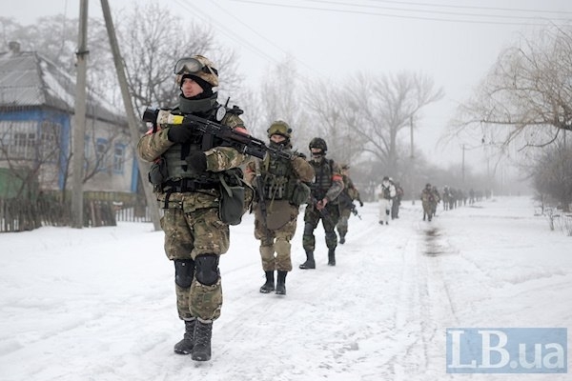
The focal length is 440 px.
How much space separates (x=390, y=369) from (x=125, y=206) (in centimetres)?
1720

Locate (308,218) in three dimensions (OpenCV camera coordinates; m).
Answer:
(0.34, 0.43, 6.78)

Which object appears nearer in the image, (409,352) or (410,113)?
(409,352)

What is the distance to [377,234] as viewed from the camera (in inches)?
512

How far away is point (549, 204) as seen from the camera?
112 ft

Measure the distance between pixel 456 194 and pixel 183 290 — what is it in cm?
4071

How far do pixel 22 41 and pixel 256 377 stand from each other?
1565 inches

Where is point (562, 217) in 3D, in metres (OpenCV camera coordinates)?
(8.79, 0.86, 14.00)

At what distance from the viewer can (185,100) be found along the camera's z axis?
3.15m

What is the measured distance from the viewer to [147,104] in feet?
69.1

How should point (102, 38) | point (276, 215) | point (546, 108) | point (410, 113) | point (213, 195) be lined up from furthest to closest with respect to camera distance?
1. point (410, 113)
2. point (102, 38)
3. point (546, 108)
4. point (276, 215)
5. point (213, 195)

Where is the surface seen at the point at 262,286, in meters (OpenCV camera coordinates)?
(-0.28, 1.14, 5.25)

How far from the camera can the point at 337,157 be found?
3579cm

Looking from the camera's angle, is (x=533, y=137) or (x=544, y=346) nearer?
(x=544, y=346)

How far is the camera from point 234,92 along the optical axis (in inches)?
934

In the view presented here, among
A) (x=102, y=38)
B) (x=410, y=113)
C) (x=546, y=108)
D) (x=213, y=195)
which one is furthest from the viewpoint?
(x=410, y=113)

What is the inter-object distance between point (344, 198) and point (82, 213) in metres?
7.55

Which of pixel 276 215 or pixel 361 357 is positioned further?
pixel 276 215

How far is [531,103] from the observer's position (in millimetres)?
14565

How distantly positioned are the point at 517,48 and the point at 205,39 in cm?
1423

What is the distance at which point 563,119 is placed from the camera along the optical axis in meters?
13.9

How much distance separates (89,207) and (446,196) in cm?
2656

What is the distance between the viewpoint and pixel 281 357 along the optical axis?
309 cm
